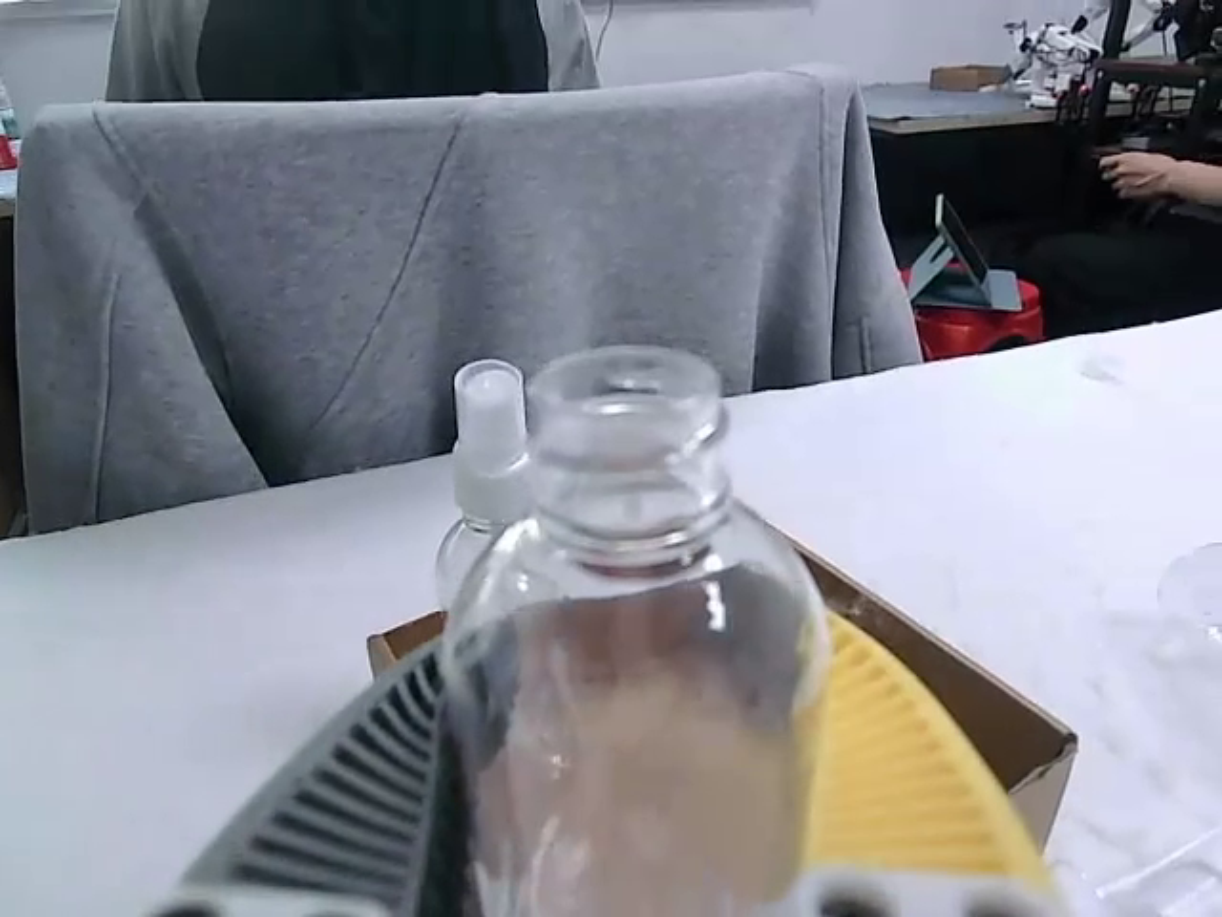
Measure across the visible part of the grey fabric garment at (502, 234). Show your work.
Physical span: about 45.7 cm
Edge pixels: (19, 325), (871, 165)
Apparent span = sqrt((871 - 19)^2 + (325 - 165)^2) = 867 px
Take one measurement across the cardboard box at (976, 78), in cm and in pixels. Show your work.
Physical span: about 16.0 cm
Edge pixels: (930, 78), (1007, 78)
Apparent span = 1007 - 930 = 77 px
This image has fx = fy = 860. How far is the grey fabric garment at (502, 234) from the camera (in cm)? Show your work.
Distance = focal length * physical span / apparent span = 860 * 45.7 / 867 = 45.3 cm
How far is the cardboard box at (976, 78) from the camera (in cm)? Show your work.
Distance = focal length * physical span / apparent span = 860 * 16.0 / 77 = 178.7 cm
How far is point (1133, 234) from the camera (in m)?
1.252
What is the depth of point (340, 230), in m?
0.418
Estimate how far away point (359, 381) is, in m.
0.458
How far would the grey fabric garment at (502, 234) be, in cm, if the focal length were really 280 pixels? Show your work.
Distance = focal length * physical span / apparent span = 280 * 45.7 / 867 = 14.8 cm
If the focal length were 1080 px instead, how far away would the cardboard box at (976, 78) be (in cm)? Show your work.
Distance = focal length * physical span / apparent span = 1080 * 16.0 / 77 = 224.4 cm
